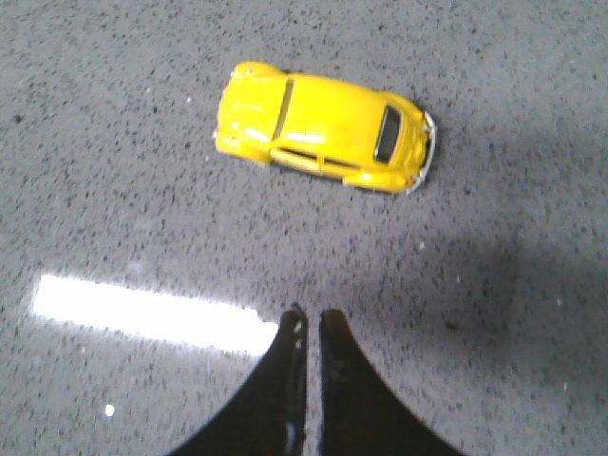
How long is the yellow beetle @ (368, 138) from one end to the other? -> 4.2 inches
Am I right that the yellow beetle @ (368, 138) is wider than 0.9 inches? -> yes
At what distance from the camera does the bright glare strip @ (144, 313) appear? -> 9.6 inches
